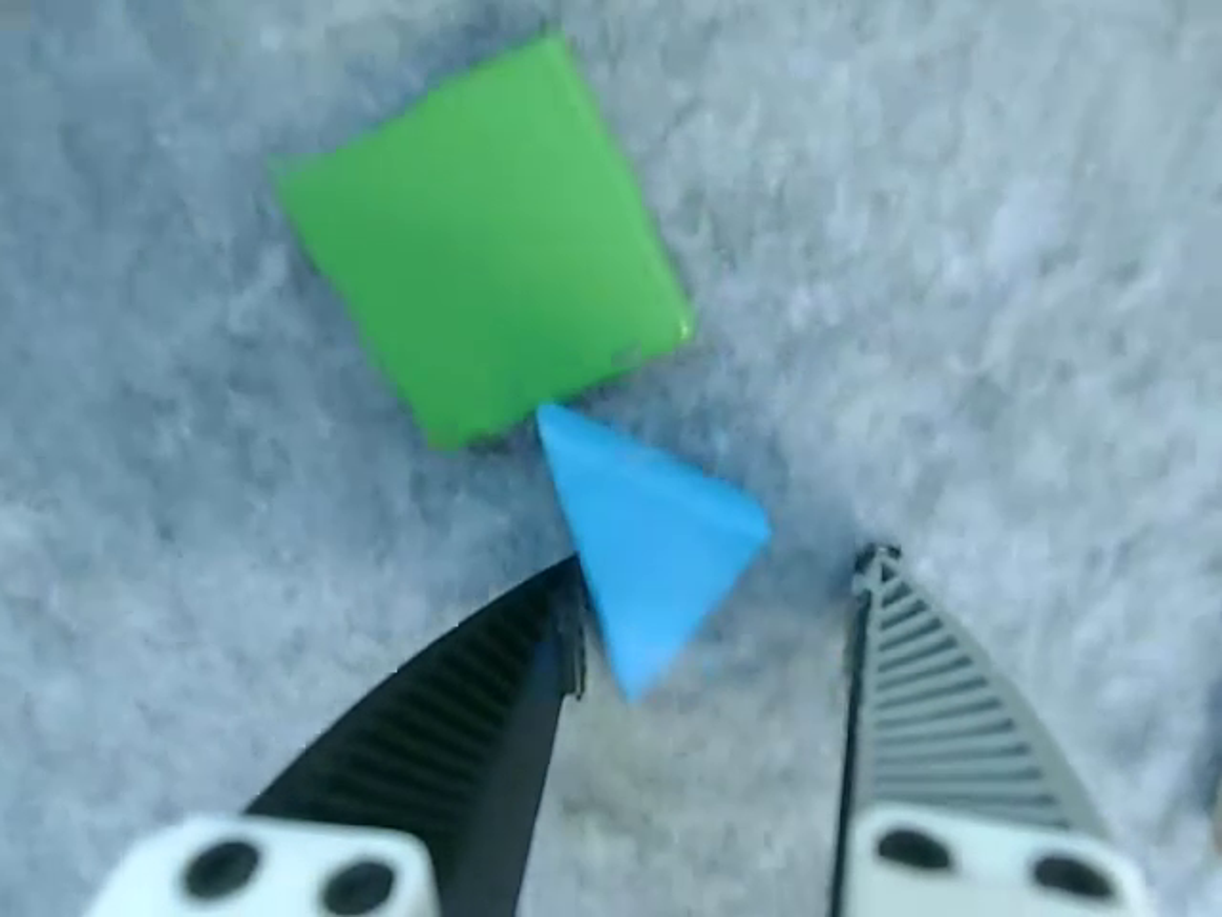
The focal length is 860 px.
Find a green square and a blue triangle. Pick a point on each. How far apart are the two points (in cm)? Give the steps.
Green square: pixel (480, 237), depth ≈ 9.5 cm
Blue triangle: pixel (653, 539), depth ≈ 10.9 cm
Gap in the image plane ≈ 4.0 cm
Depth gap = 10.9 - 9.5 = 1.4 cm
Distance = √(gap in the image plane² + depth gap²) = √(4.0² + 1.4²) = 4.2 cm
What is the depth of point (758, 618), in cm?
12.5
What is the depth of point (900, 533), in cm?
11.8
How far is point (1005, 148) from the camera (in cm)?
9.8
